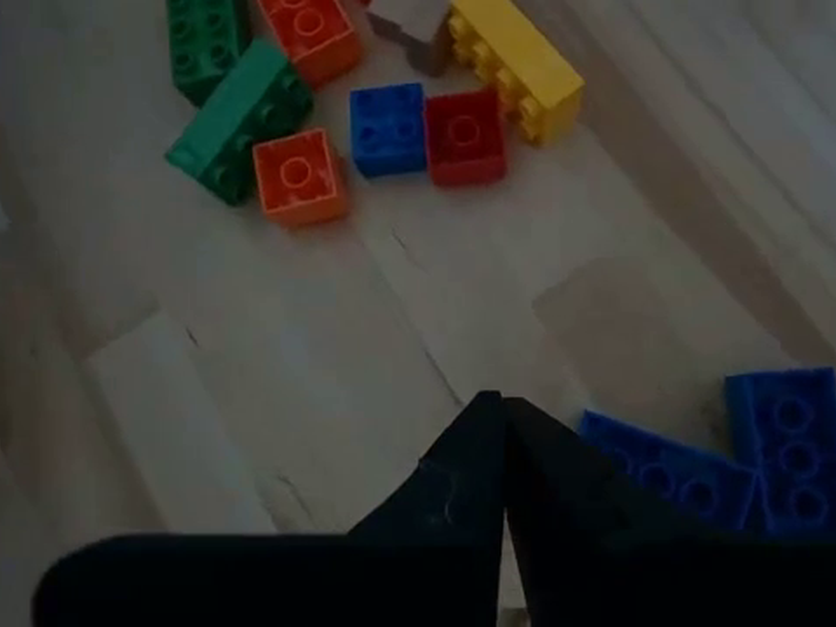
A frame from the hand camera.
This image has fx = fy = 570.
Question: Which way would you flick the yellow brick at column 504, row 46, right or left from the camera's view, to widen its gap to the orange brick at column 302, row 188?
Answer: right

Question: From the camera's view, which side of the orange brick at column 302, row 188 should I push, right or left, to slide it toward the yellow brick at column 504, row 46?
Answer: left

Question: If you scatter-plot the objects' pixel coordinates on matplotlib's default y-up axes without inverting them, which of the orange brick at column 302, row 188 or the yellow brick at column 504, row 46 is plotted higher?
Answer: the orange brick

